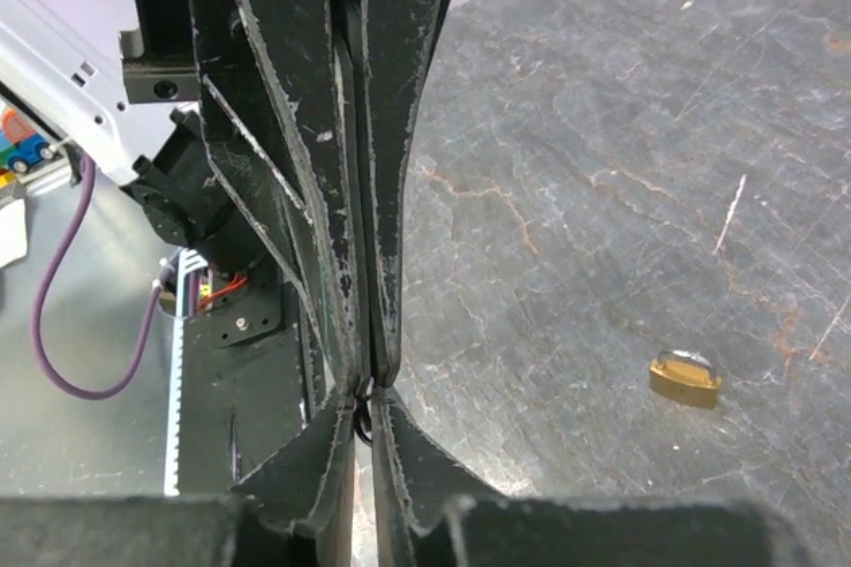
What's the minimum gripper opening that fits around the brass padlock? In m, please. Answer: 0.040 meters.
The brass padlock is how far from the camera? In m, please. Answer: 0.346 meters.
